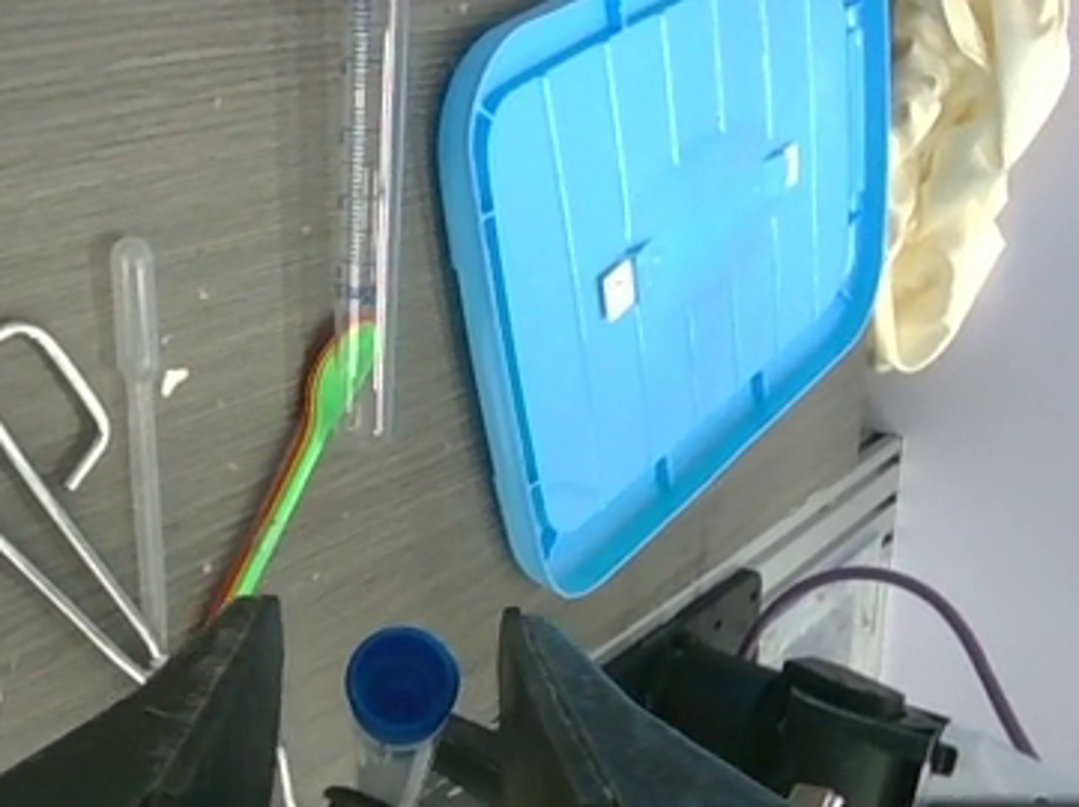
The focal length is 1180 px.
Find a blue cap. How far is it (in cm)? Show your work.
Pixel: (402, 676)
Opposite edges: (348, 687), (458, 687)
Apparent size = 458 - 348 = 110 px
Real size ~ 1.3 cm
Distance from the camera = focal length * real size / apparent size = 1180 * 1.3 / 110 = 13.9 cm
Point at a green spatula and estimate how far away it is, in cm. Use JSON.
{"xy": [294, 470], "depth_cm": 38.7}
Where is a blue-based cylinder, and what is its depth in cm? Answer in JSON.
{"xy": [375, 127], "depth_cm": 38.9}
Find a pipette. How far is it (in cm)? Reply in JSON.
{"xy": [138, 425], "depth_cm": 34.0}
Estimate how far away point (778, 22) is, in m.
0.551
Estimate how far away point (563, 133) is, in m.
0.450
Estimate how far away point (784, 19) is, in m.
0.555
